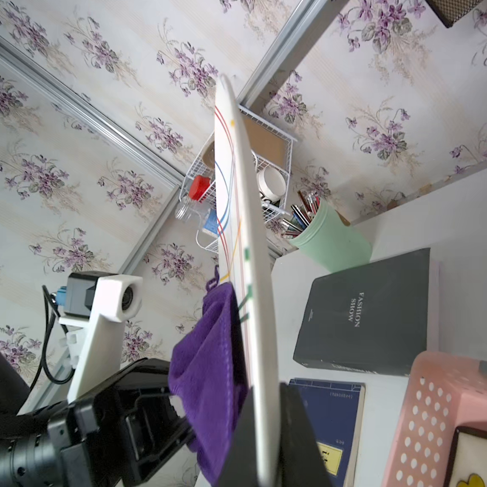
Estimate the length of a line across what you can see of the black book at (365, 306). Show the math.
True span ≈ 17.7 cm
Edge pixels: (364, 372), (367, 264)
Span in pixels = √((367 − 364)² + (372 − 264)²) = 108 px
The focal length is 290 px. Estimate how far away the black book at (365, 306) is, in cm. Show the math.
Depth = focal length × true span ÷ span in pixels = 290 × 17.7 ÷ 108 = 47.5 cm
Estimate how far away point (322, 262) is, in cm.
61.9
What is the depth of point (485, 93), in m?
0.461
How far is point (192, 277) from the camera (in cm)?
87.4
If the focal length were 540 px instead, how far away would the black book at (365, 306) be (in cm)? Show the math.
Depth = focal length × true span ÷ span in pixels = 540 × 17.7 ÷ 108 = 88.5 cm
